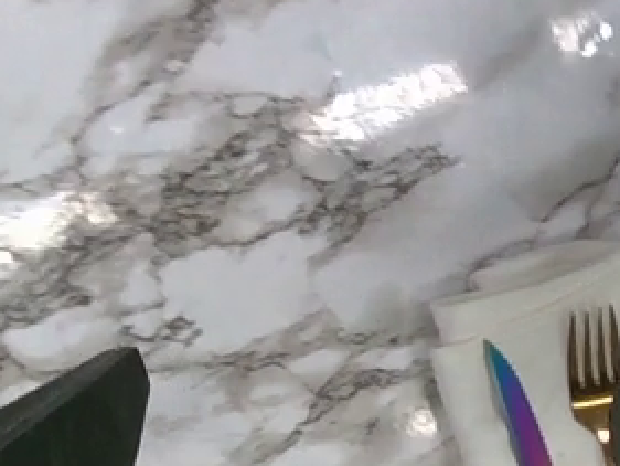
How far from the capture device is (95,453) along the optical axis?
0.14 metres

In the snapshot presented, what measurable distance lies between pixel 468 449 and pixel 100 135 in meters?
0.19

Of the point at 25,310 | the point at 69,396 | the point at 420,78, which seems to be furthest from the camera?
the point at 420,78

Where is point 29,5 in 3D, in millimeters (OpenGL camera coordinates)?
(-98, 80, -322)

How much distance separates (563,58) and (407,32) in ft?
0.22

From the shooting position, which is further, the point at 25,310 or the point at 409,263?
the point at 409,263

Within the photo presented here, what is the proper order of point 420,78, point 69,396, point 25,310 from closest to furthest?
point 69,396, point 25,310, point 420,78

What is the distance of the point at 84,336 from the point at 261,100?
0.11m

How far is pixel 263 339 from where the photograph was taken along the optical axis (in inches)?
13.37

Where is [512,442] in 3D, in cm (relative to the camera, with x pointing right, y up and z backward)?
(8.2, -8.5, -33.9)

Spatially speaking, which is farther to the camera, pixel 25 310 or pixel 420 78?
pixel 420 78

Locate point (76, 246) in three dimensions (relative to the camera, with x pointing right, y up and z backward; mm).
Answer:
(-85, -5, -327)

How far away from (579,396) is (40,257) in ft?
0.72

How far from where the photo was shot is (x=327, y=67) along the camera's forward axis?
1.117ft

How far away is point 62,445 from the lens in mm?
122

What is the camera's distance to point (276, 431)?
342mm

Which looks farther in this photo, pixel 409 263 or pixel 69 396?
pixel 409 263

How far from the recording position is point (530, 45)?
35.4 cm

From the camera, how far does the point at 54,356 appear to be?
327 millimetres

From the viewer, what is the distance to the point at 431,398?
0.35 meters

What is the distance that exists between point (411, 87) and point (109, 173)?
0.395 ft

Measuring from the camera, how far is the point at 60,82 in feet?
1.07

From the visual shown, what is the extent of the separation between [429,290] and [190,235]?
9.7 centimetres
